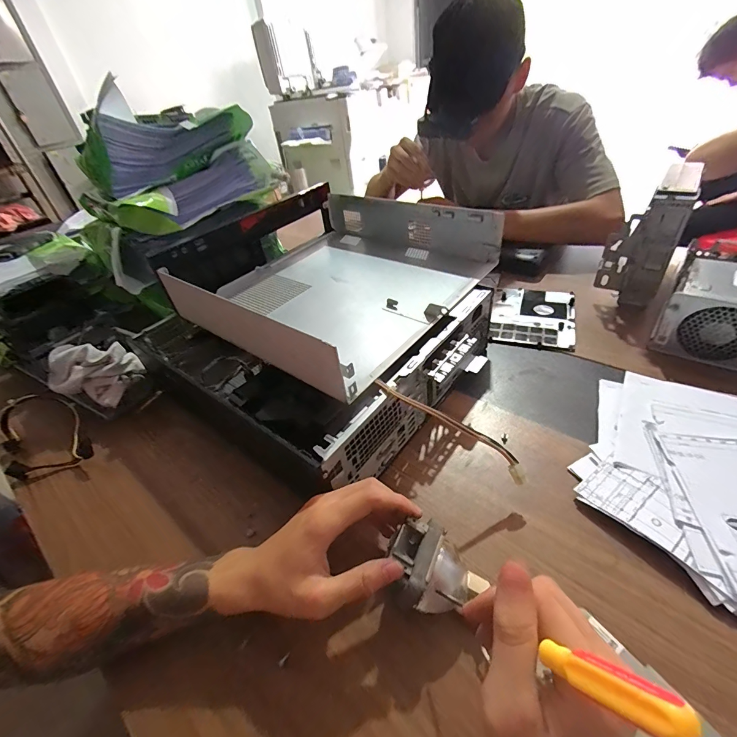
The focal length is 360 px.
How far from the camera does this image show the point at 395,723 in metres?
0.25

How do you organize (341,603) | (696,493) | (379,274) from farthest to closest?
(379,274) > (696,493) > (341,603)

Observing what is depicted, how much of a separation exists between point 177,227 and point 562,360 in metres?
0.63

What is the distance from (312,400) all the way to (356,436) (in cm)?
8.4

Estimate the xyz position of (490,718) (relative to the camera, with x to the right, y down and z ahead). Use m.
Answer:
(0.055, 0.157, 0.161)

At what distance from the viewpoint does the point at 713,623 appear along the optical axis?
26.1 centimetres

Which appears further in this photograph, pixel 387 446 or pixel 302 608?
pixel 387 446

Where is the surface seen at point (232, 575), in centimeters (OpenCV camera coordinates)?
(-10.5, 15.9, 27.7)

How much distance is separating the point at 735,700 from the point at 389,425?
0.981 feet

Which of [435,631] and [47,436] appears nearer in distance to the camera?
[435,631]

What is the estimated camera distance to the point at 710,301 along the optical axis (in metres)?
0.43

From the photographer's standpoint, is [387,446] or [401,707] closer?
[401,707]

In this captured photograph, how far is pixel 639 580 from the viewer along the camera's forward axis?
0.953 feet

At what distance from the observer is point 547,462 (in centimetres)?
38.3

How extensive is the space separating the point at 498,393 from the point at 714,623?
269 millimetres

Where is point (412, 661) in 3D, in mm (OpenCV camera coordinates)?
(33, 220, 270)

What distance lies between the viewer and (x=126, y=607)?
0.913ft

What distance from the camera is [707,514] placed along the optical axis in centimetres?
30.8

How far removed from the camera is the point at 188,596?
0.904 ft

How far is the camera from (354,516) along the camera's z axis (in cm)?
26.9

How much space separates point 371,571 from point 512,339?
40.5 cm

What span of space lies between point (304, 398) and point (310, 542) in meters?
0.16

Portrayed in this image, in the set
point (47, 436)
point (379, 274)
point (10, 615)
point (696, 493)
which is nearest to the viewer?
point (10, 615)
